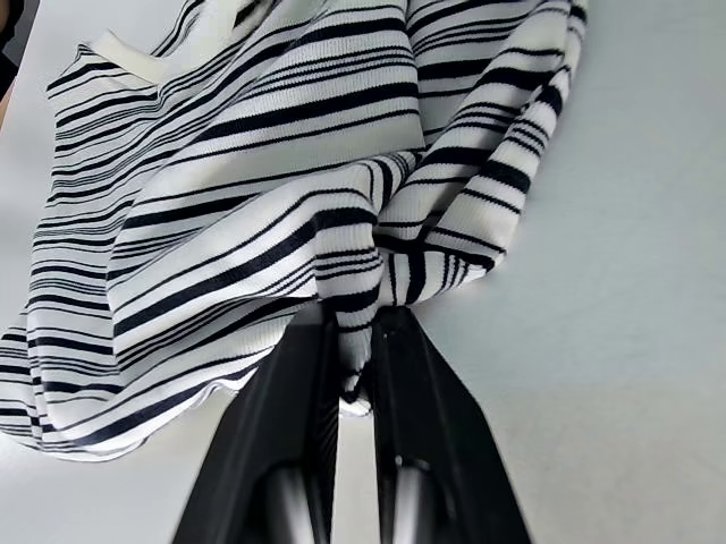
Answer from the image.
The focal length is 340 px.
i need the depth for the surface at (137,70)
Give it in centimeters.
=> The depth is 21 cm.
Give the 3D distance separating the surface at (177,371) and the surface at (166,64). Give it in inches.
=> It's about 7 in.
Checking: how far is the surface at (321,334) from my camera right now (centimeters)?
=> The surface at (321,334) sits about 7 cm away.
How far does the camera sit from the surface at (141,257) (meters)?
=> That's 0.14 m.
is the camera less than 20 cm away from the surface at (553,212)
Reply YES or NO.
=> YES.
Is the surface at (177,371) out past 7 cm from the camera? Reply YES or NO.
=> YES.
